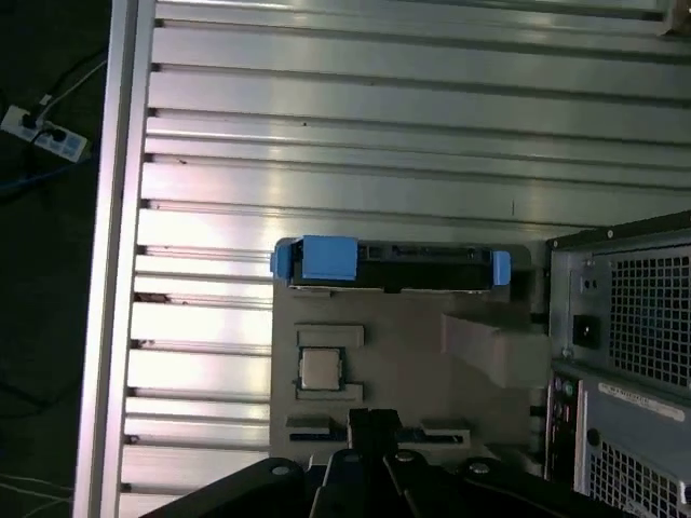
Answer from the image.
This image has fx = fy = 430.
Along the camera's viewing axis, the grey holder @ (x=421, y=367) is 356 mm out.
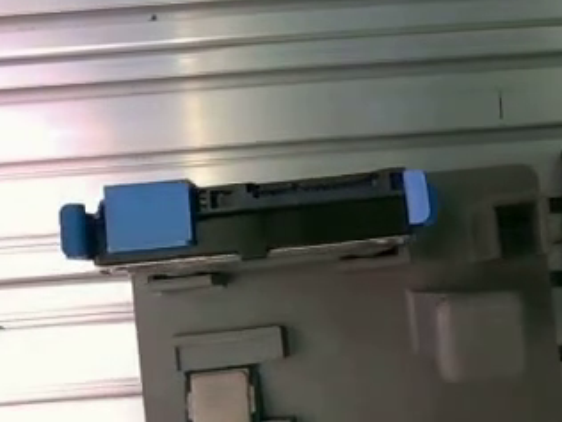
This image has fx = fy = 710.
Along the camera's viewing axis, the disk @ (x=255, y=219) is 223 mm out.
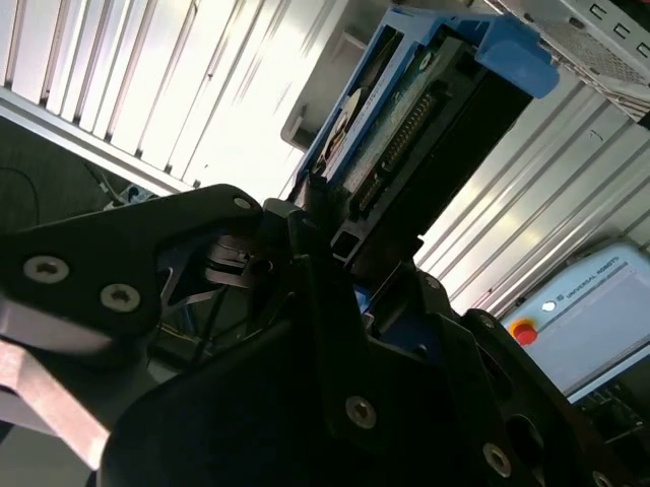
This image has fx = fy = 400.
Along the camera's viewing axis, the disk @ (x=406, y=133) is 111 mm out.
